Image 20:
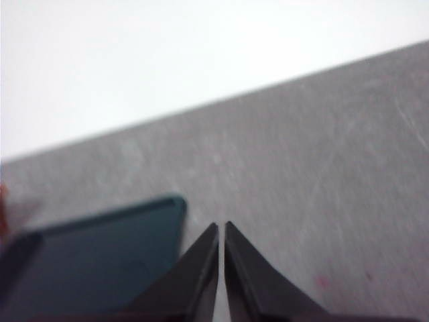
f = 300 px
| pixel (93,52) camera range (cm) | 67.1 |
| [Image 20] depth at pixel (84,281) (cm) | 32.8 |
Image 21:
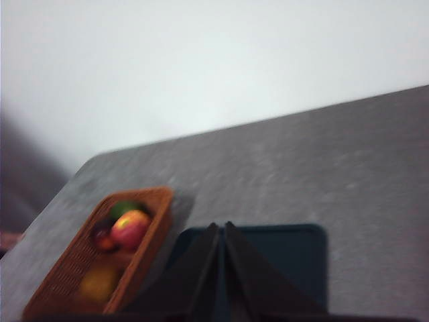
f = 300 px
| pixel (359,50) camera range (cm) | 62.8 |
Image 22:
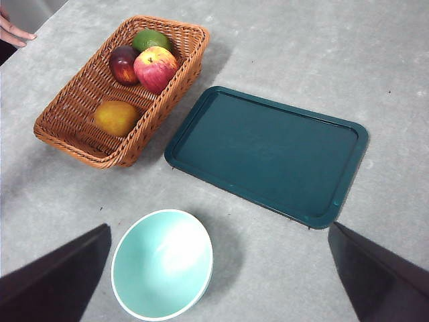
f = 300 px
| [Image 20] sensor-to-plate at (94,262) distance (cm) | 34.9 |
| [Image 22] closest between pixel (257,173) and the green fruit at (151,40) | pixel (257,173) |
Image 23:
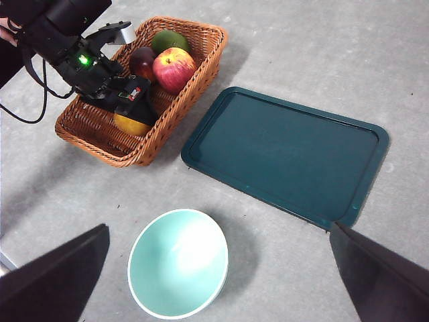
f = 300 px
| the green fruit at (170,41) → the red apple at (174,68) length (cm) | 8.7 |
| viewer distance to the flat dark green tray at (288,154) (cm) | 43.1 |
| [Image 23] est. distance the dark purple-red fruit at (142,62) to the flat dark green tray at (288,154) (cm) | 29.6 |
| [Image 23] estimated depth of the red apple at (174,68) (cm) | 48.1 |
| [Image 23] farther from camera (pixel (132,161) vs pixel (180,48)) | pixel (180,48) |
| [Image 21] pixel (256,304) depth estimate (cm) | 6.9 |
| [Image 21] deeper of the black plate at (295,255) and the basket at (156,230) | basket |
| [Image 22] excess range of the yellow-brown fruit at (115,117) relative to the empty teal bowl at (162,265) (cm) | 8.5 |
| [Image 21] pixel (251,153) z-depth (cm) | 70.1 |
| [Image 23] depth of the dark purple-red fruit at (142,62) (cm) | 52.2 |
